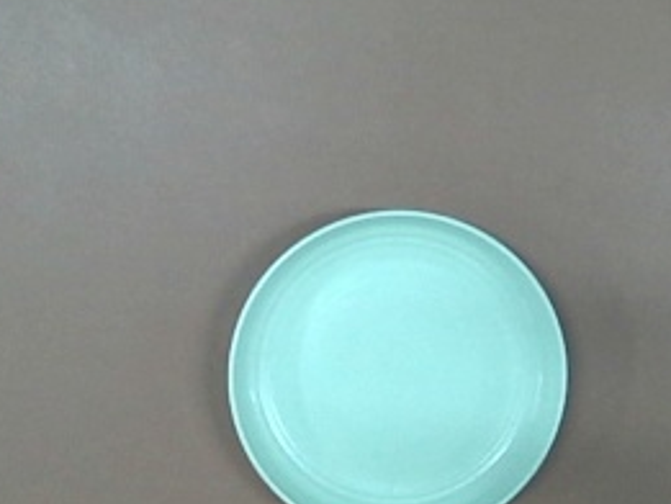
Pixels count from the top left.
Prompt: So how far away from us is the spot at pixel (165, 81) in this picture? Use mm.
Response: 601 millimetres

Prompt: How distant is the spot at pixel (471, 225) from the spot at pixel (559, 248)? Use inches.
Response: 2.2 inches

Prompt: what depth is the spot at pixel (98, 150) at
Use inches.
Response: 23.8 inches

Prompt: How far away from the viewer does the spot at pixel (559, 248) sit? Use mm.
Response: 606 millimetres

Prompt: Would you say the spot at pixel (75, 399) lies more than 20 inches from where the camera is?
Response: yes

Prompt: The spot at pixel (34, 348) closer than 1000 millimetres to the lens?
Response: yes

